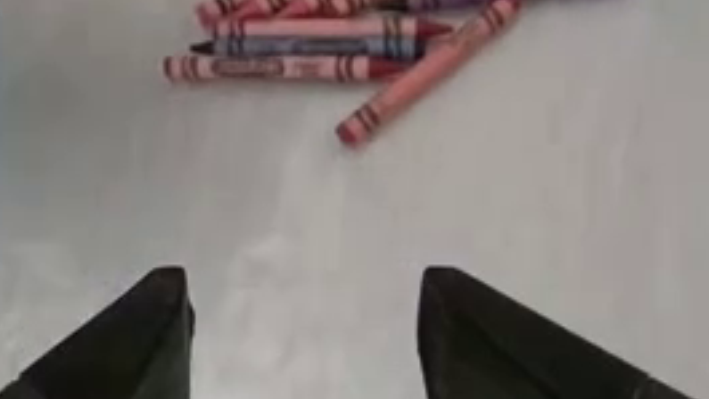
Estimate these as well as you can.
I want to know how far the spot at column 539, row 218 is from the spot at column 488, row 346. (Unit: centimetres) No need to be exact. ~22 cm
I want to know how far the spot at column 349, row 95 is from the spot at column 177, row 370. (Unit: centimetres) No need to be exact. ~25 cm
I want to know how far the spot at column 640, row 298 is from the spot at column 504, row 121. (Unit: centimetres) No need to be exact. ~8 cm
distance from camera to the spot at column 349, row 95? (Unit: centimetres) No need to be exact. ~33 cm
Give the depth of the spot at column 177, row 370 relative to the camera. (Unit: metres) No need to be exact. ~0.09 m
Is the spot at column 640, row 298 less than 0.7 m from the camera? yep
